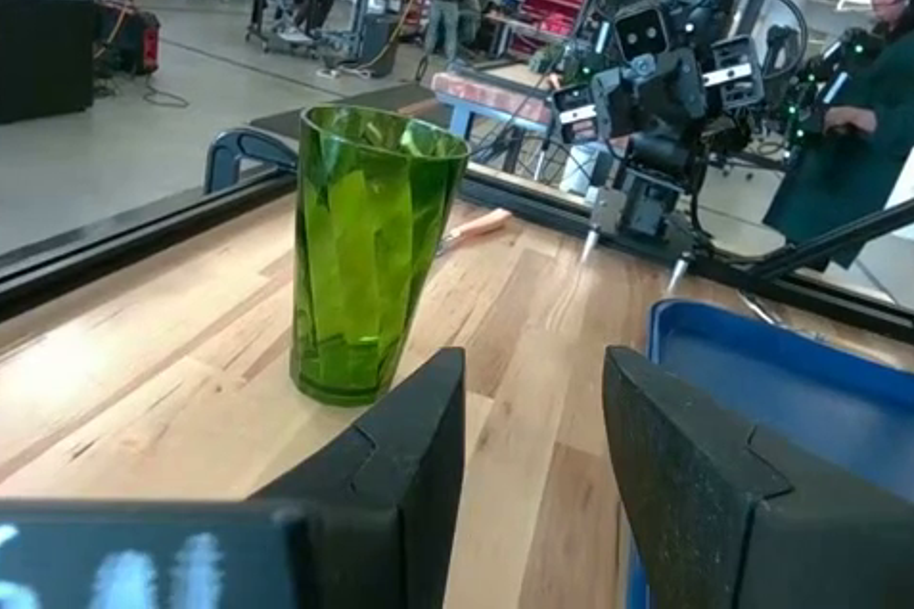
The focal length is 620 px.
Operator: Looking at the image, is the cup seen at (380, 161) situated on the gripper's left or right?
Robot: Left.
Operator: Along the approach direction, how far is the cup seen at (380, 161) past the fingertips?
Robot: 0.197 m.
